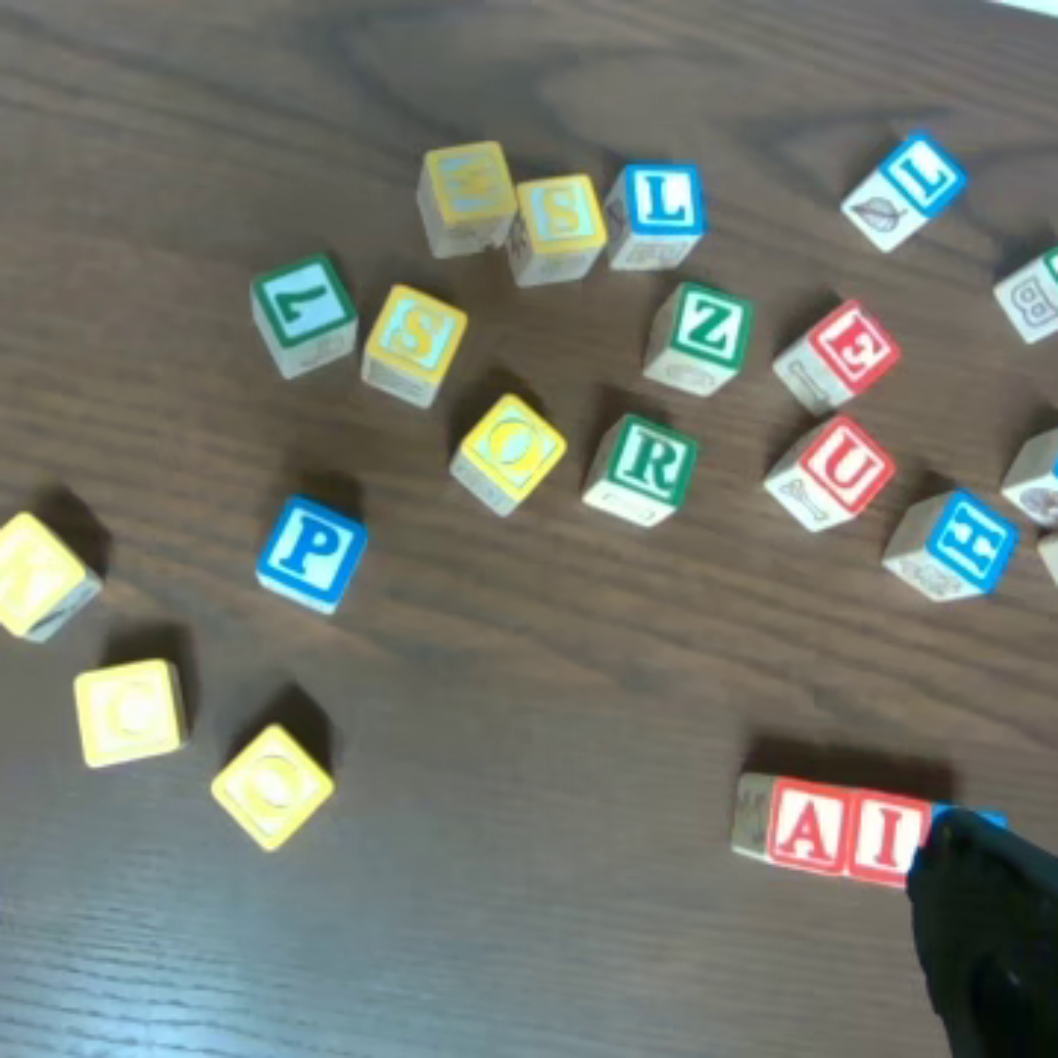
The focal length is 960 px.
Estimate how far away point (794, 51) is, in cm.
43.3
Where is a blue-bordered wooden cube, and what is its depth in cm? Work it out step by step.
Location: (315, 545)
Opposite edges: (293, 597), (332, 512)
Apparent size = √((332 − 293)² + (597 − 512)²) = 94 px
Actual size ≈ 3.2 cm
Distance from the camera = focal length × actual size / apparent size = 960 × 3.2 / 94 = 32.7 cm
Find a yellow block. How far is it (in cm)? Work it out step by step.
Location: (271, 789)
Opposite edges: (237, 822), (305, 753)
Apparent size = √((305 − 237)² + (822 − 753)²) = 97 px
Actual size ≈ 3.1 cm
Distance from the camera = focal length × actual size / apparent size = 960 × 3.1 / 97 = 30.7 cm
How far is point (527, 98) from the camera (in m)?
0.41
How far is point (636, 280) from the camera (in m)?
0.40
